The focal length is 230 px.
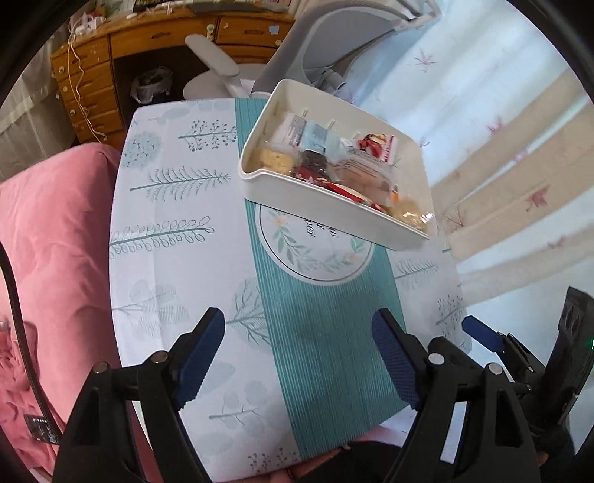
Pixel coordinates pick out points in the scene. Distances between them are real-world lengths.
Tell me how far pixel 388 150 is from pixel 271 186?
0.263 metres

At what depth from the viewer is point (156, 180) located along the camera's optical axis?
293 mm

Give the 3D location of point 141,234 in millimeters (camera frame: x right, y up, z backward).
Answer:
(-213, 24, -264)

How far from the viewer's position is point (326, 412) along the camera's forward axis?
0.869ft

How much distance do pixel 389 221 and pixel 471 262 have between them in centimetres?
31.1

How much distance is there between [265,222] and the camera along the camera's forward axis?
0.329 metres

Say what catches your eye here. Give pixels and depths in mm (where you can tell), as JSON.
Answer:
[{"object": "table", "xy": [167, 230], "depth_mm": 278}, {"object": "white plastic bin", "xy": [327, 202], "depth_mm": 292}, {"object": "pink blanket", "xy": [56, 241]}, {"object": "wooden desk", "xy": [111, 55]}]

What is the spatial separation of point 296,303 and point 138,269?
0.721 ft

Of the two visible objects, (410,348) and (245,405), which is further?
(245,405)

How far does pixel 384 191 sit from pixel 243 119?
0.971 feet

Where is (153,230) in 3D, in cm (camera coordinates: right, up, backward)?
(-19.6, 3.0, -27.2)

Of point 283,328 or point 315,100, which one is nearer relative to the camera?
point 283,328

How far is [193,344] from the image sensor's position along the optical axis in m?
0.079

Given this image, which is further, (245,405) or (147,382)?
(245,405)

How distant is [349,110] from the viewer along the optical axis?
1.248 ft

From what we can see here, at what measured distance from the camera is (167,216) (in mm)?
284

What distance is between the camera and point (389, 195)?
1.110 ft

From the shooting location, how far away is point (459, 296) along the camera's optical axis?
42.8 cm
